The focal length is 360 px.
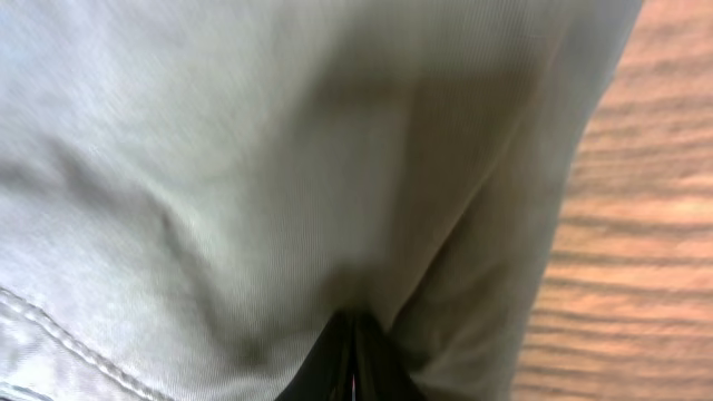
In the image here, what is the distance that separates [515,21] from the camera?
8.3cm

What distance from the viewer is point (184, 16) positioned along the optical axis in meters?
0.091

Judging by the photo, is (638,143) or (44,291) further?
(44,291)

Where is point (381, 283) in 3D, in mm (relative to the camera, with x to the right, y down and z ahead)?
(7, 22, 95)

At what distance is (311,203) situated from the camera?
3.61 inches

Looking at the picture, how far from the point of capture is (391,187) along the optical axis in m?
0.090

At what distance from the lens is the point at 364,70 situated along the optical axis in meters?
0.084

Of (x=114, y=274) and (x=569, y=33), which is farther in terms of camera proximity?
(x=114, y=274)

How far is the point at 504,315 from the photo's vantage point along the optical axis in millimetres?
99

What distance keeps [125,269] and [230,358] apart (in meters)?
0.041

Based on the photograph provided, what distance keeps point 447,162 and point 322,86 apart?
0.035 m

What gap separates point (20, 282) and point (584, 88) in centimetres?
17.4

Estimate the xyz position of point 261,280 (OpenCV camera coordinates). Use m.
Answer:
(-0.025, 0.022, 0.099)

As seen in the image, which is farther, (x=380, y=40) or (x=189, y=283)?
(x=189, y=283)

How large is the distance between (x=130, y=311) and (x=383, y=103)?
98mm

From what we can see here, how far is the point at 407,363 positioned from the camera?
10.5 centimetres

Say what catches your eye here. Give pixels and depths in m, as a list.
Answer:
- grey cloth (223,167): 0.094 m

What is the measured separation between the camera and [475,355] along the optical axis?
4.04 inches
